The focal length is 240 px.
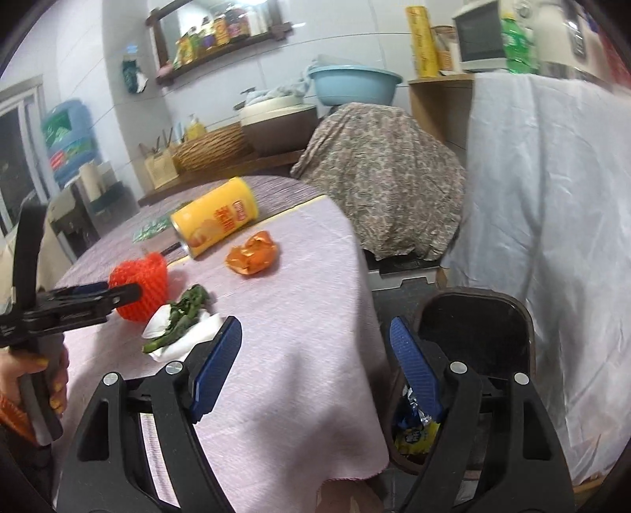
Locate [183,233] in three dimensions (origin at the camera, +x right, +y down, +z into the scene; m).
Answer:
(-0.159, -0.026, 0.259)

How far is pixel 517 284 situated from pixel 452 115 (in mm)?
888

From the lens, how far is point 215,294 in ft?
0.768

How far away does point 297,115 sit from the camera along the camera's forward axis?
650mm

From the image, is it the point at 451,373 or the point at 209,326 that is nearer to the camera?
the point at 451,373

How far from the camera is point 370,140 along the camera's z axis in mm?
673

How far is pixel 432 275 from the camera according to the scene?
101.4 cm

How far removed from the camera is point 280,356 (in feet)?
0.541

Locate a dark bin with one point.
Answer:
[473, 315]

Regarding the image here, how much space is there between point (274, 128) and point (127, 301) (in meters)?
0.653

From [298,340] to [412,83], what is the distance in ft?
3.838

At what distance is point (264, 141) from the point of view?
70.1cm

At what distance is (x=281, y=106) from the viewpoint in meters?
0.646

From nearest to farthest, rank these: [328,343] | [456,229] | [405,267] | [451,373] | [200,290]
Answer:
[451,373], [328,343], [200,290], [456,229], [405,267]

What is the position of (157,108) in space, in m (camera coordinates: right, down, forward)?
(-0.853, -0.789, 0.924)

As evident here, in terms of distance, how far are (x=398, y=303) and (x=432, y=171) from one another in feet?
1.864

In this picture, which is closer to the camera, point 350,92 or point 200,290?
point 200,290

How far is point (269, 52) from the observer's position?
84.4 centimetres
